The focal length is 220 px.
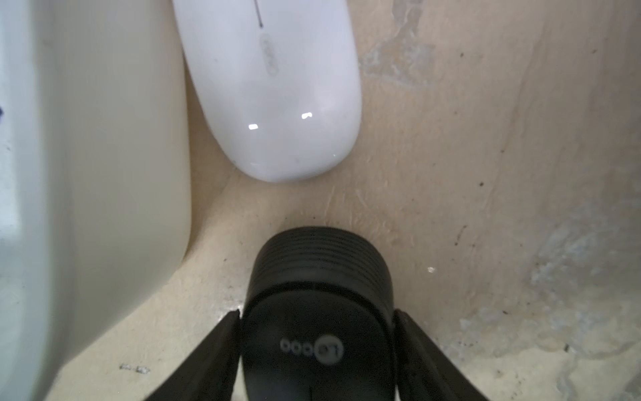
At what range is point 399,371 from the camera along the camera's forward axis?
0.287 ft

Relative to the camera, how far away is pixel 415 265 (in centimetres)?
10.4

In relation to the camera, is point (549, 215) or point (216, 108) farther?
point (549, 215)

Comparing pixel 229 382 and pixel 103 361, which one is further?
pixel 103 361

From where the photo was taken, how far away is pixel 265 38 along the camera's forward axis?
0.227 ft

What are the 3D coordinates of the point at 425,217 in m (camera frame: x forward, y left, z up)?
(0.102, -0.050, -0.008)

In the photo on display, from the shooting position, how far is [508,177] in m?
0.098

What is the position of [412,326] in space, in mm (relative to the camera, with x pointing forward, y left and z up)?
(84, -36, -44)

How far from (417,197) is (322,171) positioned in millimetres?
46

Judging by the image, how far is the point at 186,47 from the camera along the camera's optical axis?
75 mm

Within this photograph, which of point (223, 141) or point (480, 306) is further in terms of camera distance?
point (480, 306)

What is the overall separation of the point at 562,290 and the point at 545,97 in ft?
0.259

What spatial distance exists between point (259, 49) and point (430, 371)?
0.340 ft

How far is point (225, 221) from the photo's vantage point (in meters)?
0.108

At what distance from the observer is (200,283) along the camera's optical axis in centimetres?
11.2

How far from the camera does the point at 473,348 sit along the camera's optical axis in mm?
105

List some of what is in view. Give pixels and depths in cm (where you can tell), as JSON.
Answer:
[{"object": "glossy white mouse", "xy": [277, 87], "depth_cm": 7.1}, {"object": "black mouse", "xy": [319, 329]}]
